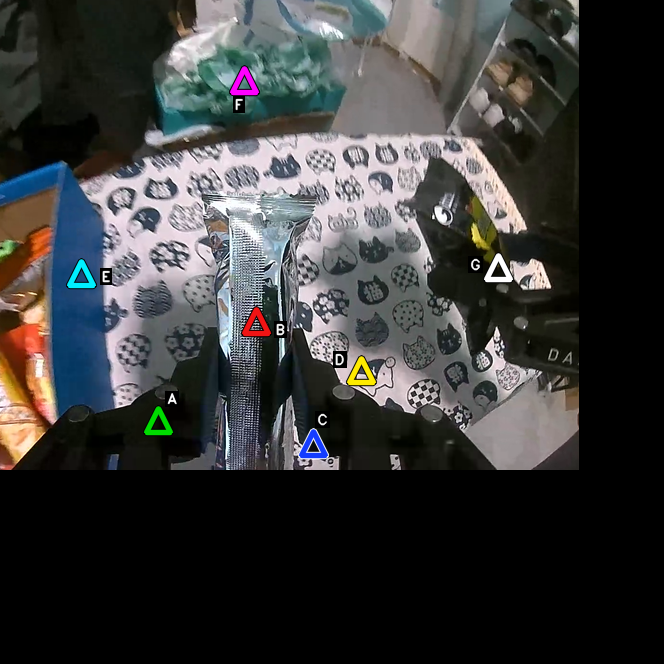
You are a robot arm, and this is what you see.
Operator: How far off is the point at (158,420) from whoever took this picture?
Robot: 5.9 centimeters
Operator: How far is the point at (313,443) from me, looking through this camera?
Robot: 6.2 centimeters
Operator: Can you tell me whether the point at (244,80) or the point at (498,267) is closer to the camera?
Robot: the point at (498,267)
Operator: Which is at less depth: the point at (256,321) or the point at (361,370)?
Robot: the point at (256,321)
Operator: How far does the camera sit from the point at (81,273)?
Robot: 20.3 centimeters
